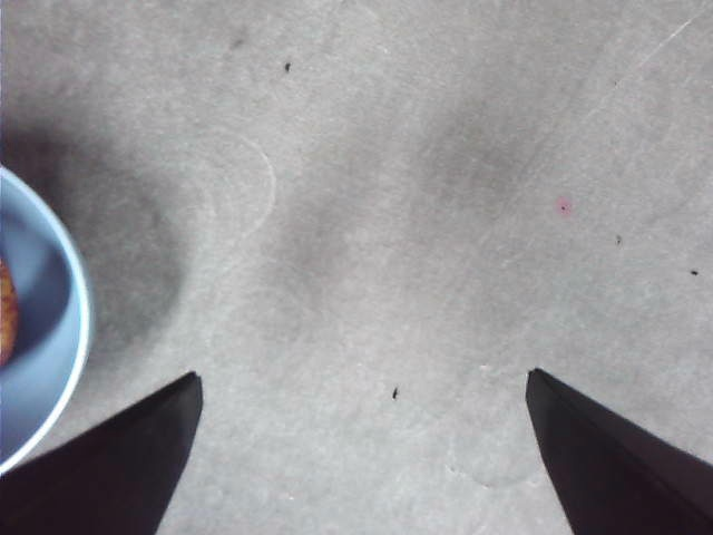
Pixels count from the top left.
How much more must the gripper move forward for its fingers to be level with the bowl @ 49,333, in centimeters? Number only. 7.9
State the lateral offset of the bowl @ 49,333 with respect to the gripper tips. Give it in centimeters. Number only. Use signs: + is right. -13.0
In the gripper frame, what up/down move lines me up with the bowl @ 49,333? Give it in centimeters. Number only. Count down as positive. 2.9
